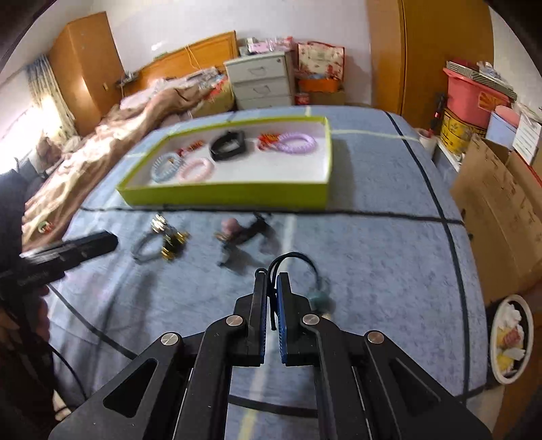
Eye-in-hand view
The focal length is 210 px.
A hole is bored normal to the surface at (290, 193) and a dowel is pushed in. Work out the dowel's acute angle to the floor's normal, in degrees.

90

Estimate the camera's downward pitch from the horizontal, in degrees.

48

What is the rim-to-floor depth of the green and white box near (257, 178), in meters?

0.03

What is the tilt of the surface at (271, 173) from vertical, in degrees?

89

